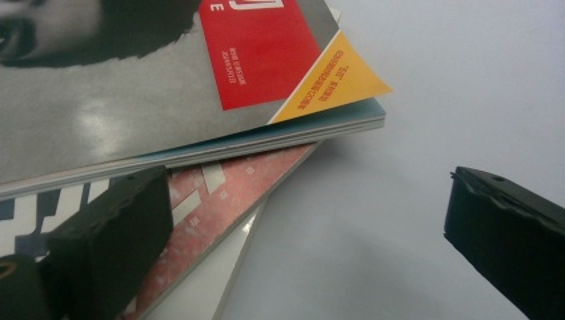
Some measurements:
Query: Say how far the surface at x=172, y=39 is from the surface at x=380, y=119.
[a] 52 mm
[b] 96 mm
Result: b
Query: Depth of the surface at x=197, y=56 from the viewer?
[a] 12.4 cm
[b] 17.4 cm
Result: a
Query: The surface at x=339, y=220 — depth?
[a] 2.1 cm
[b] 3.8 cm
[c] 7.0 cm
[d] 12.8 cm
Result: d
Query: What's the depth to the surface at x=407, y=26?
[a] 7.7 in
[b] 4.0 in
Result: a
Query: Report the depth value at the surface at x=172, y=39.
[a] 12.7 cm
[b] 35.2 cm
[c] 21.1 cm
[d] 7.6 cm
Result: a
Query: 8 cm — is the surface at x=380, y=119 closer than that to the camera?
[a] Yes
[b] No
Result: b
